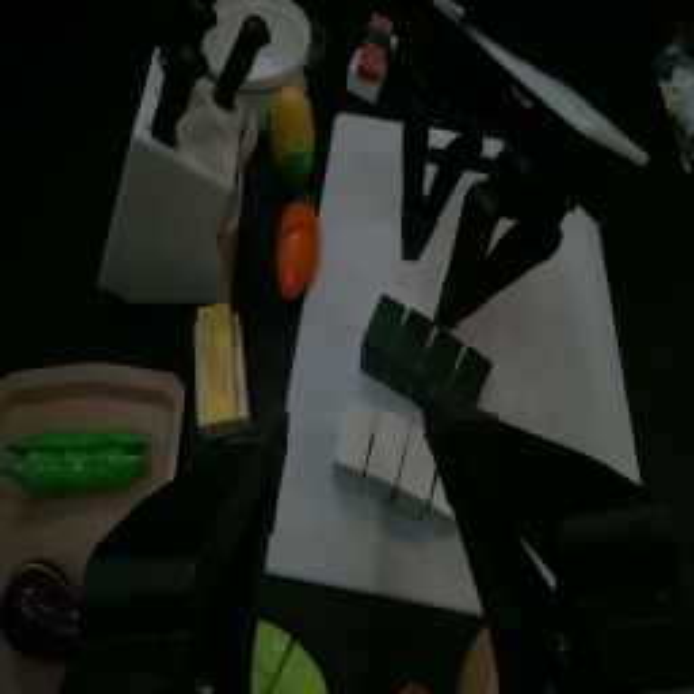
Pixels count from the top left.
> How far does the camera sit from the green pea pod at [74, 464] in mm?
279
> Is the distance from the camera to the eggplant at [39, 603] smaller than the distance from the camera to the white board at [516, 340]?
Yep.
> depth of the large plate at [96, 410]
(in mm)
321
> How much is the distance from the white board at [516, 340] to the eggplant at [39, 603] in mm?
360
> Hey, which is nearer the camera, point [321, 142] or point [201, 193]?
point [201, 193]
